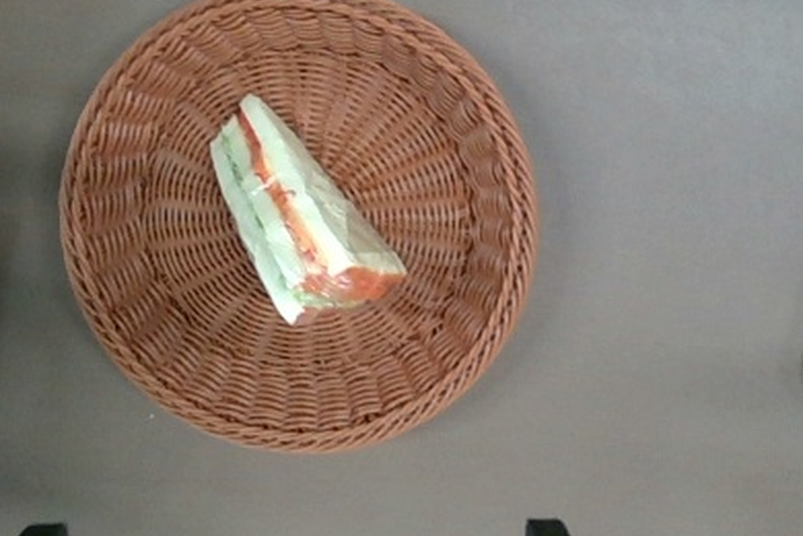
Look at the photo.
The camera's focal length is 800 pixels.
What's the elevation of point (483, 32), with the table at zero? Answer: Around 0.0 inches
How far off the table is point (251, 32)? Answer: Around 1.4 inches
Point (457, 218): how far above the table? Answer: Around 0.6 inches
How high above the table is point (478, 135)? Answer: Around 1.5 inches
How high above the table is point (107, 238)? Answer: Around 1.6 inches
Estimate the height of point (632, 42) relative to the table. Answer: Around 0.0 inches
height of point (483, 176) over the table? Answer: Around 1.2 inches
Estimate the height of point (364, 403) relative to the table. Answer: Around 1.6 inches
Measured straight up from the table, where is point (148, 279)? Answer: Around 1.0 inches
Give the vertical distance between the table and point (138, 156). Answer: Around 1.1 inches
